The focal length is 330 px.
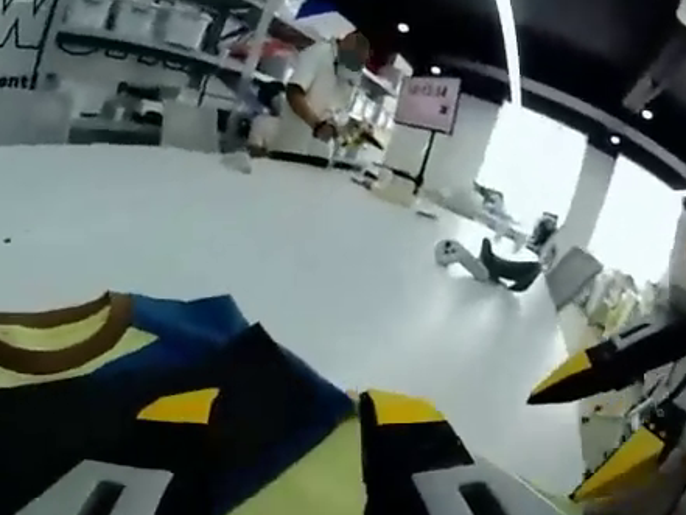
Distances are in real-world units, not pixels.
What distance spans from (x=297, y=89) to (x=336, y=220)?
923 mm

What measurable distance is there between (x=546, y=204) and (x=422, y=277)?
5.237m

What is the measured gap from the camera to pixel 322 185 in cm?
111.7

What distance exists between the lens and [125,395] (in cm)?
15.4

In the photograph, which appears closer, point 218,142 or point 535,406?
point 535,406

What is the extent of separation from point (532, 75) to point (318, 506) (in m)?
5.511

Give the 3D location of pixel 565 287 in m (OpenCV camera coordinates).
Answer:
(0.682, 0.092, 0.833)

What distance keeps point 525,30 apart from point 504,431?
4405 mm

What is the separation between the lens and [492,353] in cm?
38.6

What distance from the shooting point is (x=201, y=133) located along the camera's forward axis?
1939 millimetres

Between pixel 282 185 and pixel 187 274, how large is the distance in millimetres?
607

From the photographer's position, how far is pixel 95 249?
11.06 inches

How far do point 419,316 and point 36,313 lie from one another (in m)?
0.413

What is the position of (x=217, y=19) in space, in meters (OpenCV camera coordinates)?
(-1.049, -2.165, 2.255)

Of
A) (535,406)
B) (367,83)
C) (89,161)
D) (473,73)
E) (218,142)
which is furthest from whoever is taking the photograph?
(473,73)

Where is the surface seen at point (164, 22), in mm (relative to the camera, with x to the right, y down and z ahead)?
(-1042, -1469, 1433)

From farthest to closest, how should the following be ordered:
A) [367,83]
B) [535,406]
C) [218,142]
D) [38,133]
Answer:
[367,83] → [218,142] → [38,133] → [535,406]

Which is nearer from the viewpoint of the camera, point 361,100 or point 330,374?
point 330,374

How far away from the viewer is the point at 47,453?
9.2cm

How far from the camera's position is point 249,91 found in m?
2.272

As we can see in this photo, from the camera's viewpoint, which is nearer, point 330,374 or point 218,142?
point 330,374

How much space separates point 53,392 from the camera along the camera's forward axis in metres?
0.124

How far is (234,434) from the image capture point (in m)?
0.166
